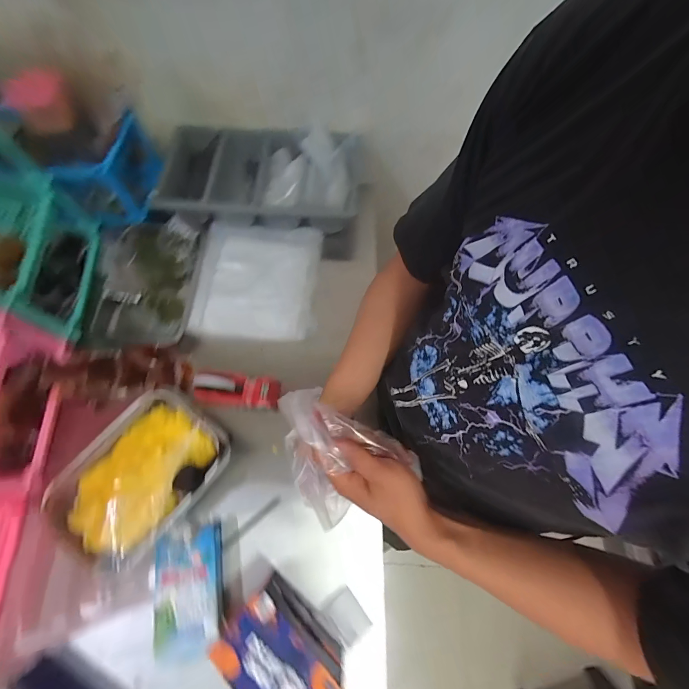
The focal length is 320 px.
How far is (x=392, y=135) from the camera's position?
0.850m

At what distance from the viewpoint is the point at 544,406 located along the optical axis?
0.734 feet

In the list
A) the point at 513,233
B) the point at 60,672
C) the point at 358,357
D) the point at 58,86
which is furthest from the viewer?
the point at 58,86

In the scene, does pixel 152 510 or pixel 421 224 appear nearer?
pixel 421 224

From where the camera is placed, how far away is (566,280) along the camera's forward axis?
20.4 cm

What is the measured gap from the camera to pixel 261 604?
49.0 centimetres

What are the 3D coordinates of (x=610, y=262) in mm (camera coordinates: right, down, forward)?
(240, -74, 291)

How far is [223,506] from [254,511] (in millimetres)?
69

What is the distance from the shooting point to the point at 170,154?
0.806 metres

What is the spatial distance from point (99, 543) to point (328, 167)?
0.984 metres

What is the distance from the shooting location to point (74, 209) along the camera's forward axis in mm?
723

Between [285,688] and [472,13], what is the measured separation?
4.136 ft

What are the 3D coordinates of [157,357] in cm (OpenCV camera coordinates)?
(-41.2, 2.9, 71.0)

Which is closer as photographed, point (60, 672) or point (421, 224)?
point (421, 224)

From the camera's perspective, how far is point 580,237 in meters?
0.301

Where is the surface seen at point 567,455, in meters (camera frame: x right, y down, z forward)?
(0.148, 0.074, 0.214)

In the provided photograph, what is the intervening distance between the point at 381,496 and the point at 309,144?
0.818 metres

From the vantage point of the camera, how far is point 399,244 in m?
0.421

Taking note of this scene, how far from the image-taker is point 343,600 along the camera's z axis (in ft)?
1.927

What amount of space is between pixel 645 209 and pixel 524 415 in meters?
0.210

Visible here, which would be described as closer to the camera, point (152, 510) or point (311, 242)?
point (152, 510)

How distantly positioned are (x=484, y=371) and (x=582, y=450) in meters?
0.092

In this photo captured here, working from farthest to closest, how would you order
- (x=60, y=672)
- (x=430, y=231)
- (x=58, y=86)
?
(x=58, y=86) → (x=60, y=672) → (x=430, y=231)
